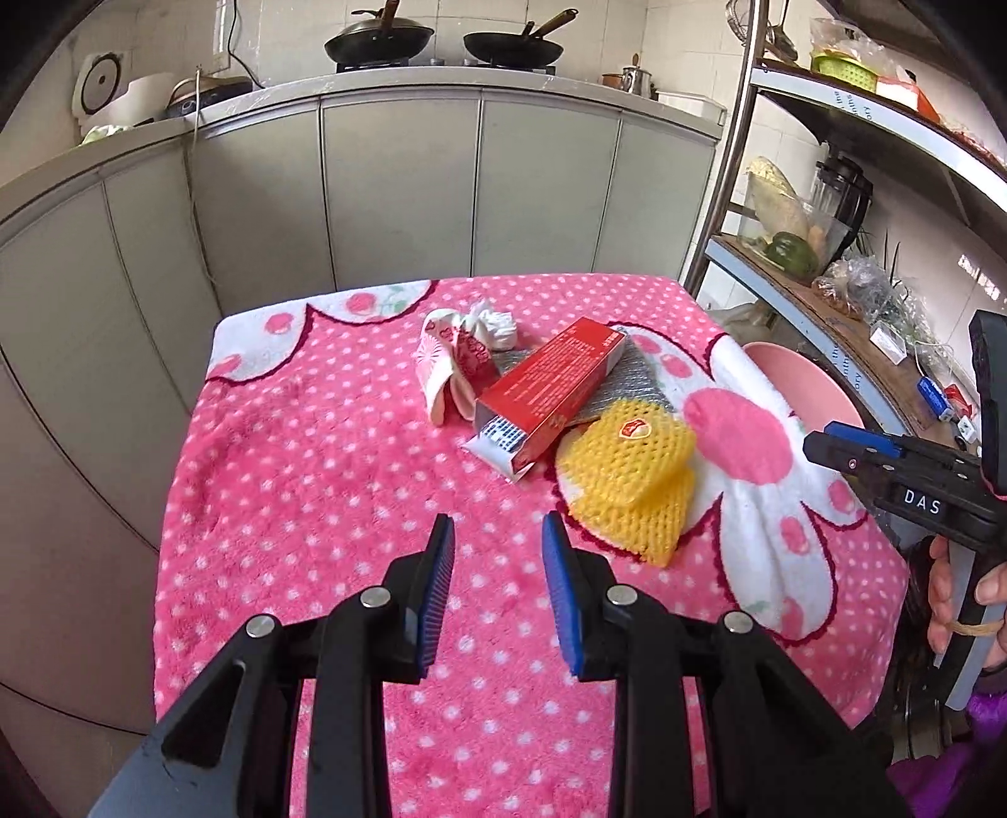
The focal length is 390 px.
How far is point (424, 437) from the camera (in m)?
0.247
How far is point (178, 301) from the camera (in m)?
0.657
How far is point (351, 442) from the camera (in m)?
0.238
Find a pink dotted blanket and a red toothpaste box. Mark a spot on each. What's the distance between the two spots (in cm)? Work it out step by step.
Pink dotted blanket: pixel (313, 472), depth: about 21.9 cm
Red toothpaste box: pixel (522, 413), depth: about 23.0 cm
Difference in the image plane: about 13.4 cm
Depth difference = 23.0 - 21.9 = 1.1 cm
Distance = sqrt(difference in the image plane^2 + depth difference^2) = sqrt(13.4^2 + 1.1^2) = 13.4 cm
